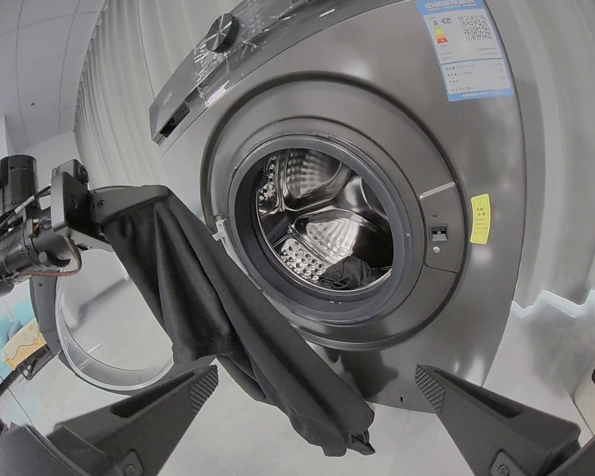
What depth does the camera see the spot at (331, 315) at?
Looks like 36.9cm.

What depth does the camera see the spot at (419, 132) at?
Looks like 18.5cm.

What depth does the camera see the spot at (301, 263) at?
Looks like 59.0cm.

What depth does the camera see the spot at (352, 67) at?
Looks like 18.5cm.

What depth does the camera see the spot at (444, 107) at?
Looks like 15.8cm.

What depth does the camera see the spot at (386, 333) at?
Looks like 31.3cm.

